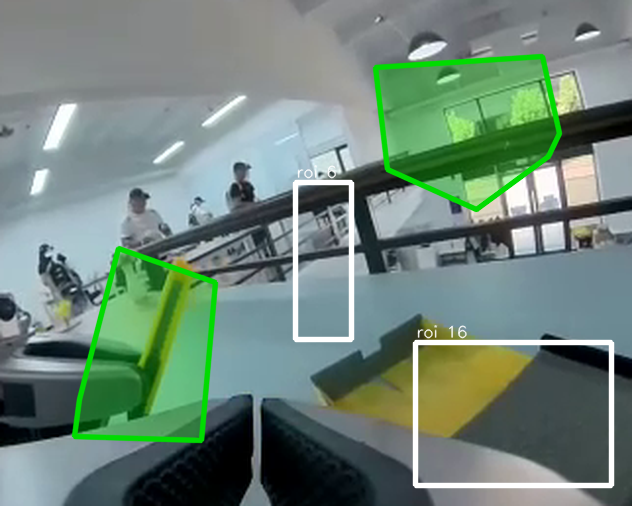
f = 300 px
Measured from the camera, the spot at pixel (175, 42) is 2.1 meters away.
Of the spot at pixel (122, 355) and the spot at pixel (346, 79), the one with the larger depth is the spot at pixel (346, 79).
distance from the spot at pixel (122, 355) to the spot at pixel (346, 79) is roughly 5.4 meters
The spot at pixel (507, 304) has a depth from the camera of 0.5 meters.
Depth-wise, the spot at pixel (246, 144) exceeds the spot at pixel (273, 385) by 4.7 meters.
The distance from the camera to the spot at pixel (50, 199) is 3.5 meters.
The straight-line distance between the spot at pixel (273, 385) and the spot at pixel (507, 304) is 0.4 meters.
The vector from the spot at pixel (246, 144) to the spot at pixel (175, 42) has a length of 3.0 meters.
